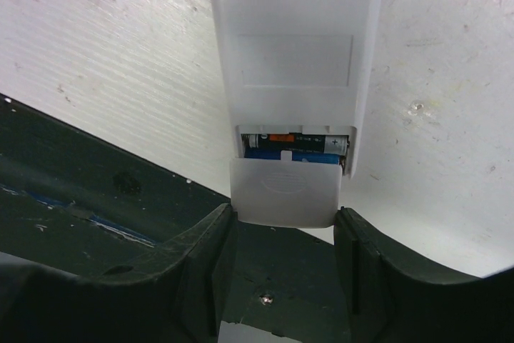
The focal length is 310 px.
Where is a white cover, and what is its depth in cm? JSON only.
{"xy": [285, 194], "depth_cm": 13.7}
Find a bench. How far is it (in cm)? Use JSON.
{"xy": [491, 107], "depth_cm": 13.3}
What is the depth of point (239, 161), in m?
0.131
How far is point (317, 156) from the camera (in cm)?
13.2
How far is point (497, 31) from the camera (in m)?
0.114
